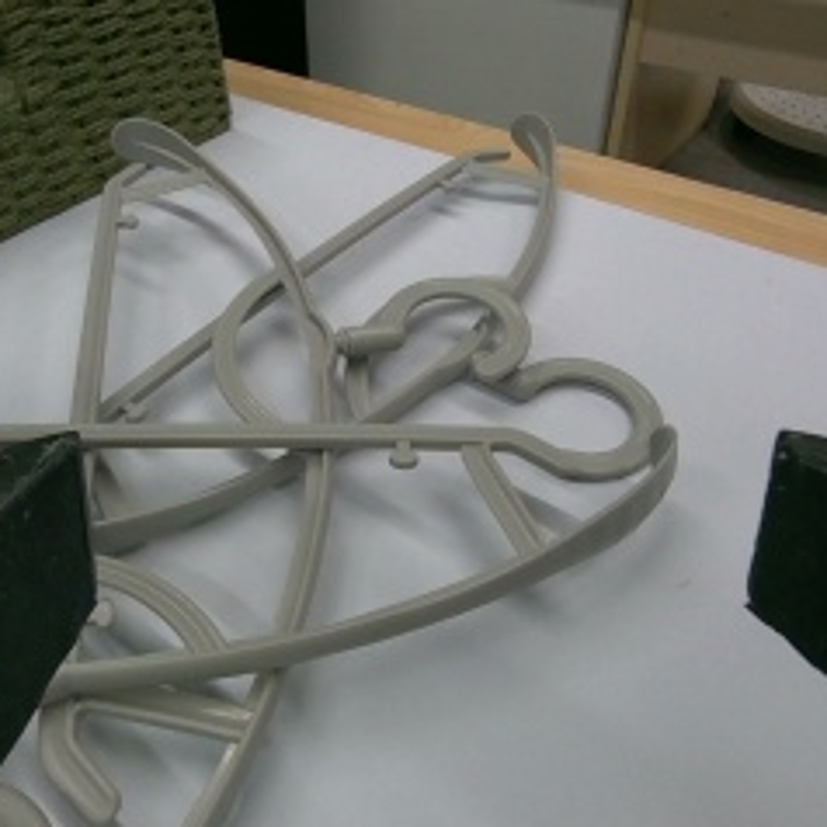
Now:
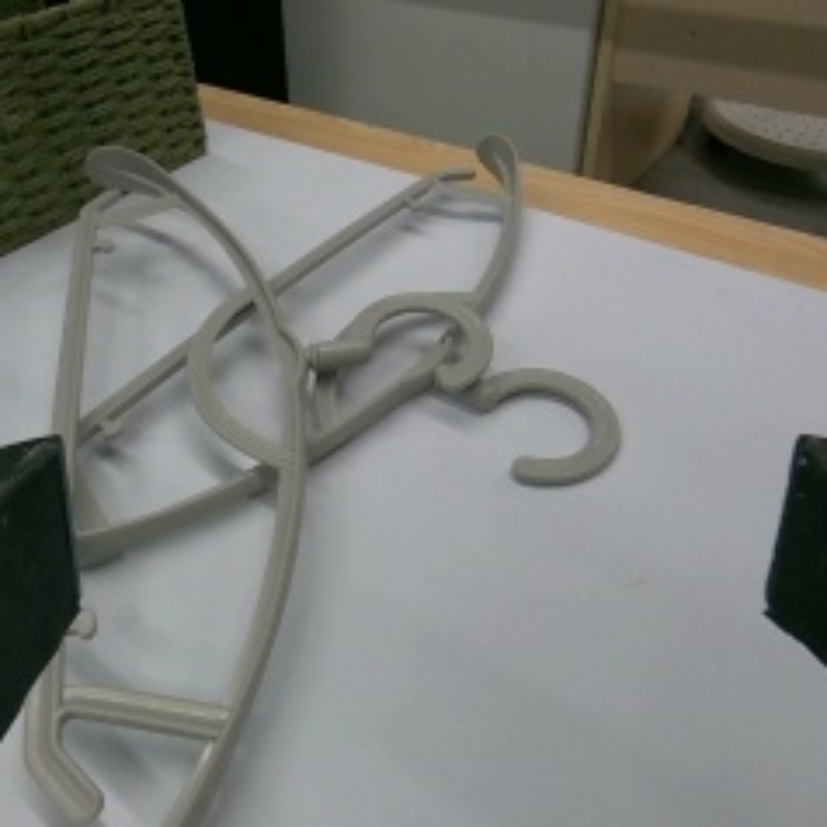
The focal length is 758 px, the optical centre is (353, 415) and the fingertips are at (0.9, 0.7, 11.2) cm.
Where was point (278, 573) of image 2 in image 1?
[305, 567]
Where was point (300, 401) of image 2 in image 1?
[330, 387]
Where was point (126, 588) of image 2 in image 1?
[149, 579]
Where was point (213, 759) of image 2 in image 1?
[235, 760]
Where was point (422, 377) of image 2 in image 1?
[456, 365]
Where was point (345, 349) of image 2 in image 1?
[377, 334]
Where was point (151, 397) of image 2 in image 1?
[175, 380]
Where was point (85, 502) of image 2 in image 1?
[105, 491]
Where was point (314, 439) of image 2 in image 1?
[344, 428]
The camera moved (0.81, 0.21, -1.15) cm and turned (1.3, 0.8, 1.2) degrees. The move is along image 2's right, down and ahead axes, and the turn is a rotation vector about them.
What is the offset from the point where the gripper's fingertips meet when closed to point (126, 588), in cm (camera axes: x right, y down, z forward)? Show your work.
Match in image 1: (149, 579)
Lens distortion: small
With the camera's turn undone = (149, 579) rotated by (-1.3, -0.8, -1.2) degrees = (140, 602)
Disparity in x = 140 - 126 = 14 px
Pixels from centre = 140 - 353 = -213 px
Depth = (focal length × move right - pixels from centre × move ahead) / disparity = (758 × 0.81 - (-213) × (-1.15)) / 14 = (613.98 - 244.95) / 14 = 369.03 / 14 = 26.4 cm
Right of the camera = (x - centre x) × depth / focal length = (126 - 353) × 26.4 / 758 = -7.9 cm
Down from the camera = (y - centre y) × depth / focal length = (588 - 415) × 26.4 / 758 = 6.0 cm
From the fingertips = (right, down, depth) - fingertips = (-7.9, 6.0, 26.4) - (0.9, 0.7, 11.2) = (-8.8, 5.3, 15.2) cm
Between the fingers? no
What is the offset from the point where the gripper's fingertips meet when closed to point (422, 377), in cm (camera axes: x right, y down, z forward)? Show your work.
Match in image 1: (456, 365)
Lens distortion: small
With the camera's turn undone = (456, 365) rotated by (-1.3, -0.8, -1.2) degrees = (444, 380)
Disparity in x = 444 - 422 = 22 px
Pixels from centre = 444 - 353 = 91 px
Depth = (focal length × move right - pixels from centre × move ahead) / disparity = (758 × 0.81 - 91 × (-1.15)) / 22 = (613.98 - (-104.65)) / 22 = 718.63 / 22 = 32.7 cm
Right of the camera = (x - centre x) × depth / focal length = (422 - 353) × 32.7 / 758 = 3.0 cm
Down from the camera = (y - centre y) × depth / focal length = (377 - 415) × 32.7 / 758 = -1.6 cm
From the fingertips = (right, down, depth) - fingertips = (3.0, -1.6, 32.7) - (0.9, 0.7, 11.2) = (2.1, -2.3, 21.5) cm
Between the fingers? no
